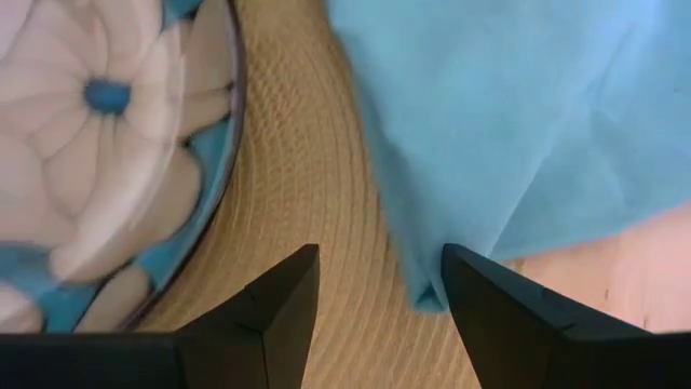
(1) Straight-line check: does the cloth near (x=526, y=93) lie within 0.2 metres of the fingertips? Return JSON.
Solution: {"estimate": true}
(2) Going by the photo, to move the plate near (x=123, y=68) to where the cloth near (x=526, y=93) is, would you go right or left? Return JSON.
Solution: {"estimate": "right"}
